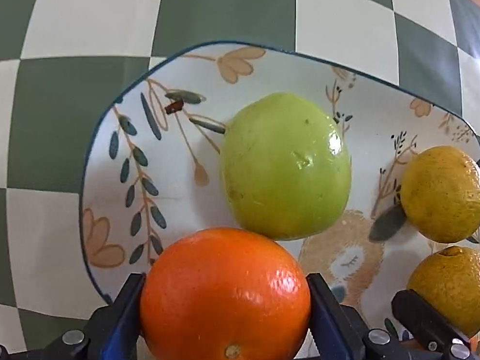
Q1. I'd like to know the width of the green apple at (286,174). Answer in centimeters. Answer in a sentence.
A1. The green apple at (286,174) is roughly 4.9cm across.

Q2. What's the distance to the green apple at (286,174) from the camera position (centimeters)? Answer in a sentence.
A2. Seen from the camera, the green apple at (286,174) lies at a depth of 10.2cm.

Q3. Estimate how far from the lens the floral ceramic plate is. Answer in centimeters. Answer in a sentence.
A3. Seen from the camera, the floral ceramic plate lies at a depth of 13.7cm.

